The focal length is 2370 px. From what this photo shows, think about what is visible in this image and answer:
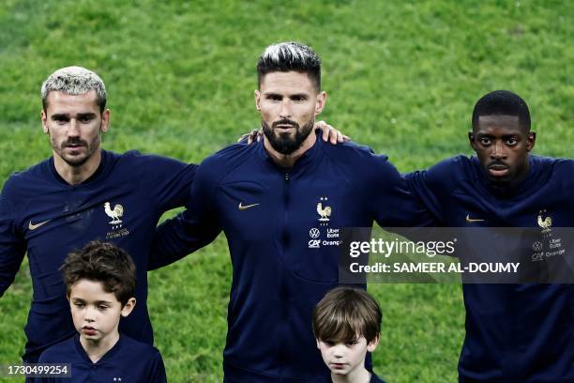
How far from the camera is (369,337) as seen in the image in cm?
1291

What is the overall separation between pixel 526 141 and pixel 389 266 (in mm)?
10854

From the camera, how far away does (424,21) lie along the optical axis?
32.7 metres

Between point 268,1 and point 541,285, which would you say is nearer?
point 541,285

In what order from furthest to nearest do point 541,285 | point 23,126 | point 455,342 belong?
point 23,126 > point 455,342 > point 541,285

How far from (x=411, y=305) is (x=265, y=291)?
30.4ft

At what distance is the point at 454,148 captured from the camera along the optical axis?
28.0 metres

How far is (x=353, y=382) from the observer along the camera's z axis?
12805 mm

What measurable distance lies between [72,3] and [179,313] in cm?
1167

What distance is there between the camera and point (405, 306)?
2297 cm

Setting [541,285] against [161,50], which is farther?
[161,50]

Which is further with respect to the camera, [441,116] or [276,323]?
[441,116]

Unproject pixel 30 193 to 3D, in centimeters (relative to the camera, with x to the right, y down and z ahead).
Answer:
(-156, 1, 1445)

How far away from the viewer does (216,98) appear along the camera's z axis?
30.2 m

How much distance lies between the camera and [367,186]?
14.1m

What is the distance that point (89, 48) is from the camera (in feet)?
104

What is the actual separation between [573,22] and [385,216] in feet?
60.9

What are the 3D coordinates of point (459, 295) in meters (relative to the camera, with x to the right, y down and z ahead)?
(1.69, 1.02, 23.25)

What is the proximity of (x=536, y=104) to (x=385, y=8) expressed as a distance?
4.29 m

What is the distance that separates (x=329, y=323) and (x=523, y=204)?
5.26 ft

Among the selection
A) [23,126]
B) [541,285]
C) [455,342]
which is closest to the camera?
[541,285]

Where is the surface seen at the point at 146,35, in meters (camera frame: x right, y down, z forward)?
(-1.92, -2.14, 32.47)

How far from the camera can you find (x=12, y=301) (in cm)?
2295
